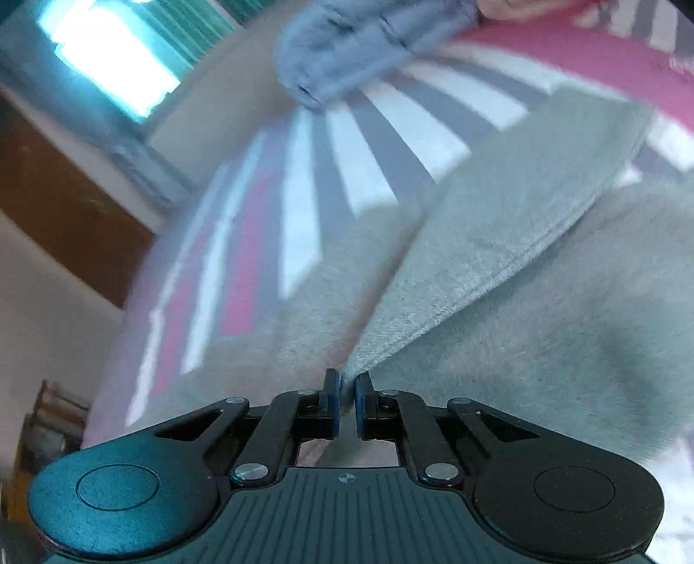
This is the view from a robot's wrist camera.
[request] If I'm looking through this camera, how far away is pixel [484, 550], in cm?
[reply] 3.6
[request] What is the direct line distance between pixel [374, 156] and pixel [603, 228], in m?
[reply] 0.317
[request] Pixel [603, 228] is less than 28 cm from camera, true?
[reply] Yes
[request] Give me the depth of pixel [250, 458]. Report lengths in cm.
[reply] 6.1
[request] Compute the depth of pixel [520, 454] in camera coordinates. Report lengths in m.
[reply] 0.059
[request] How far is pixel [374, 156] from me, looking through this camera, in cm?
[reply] 40.1
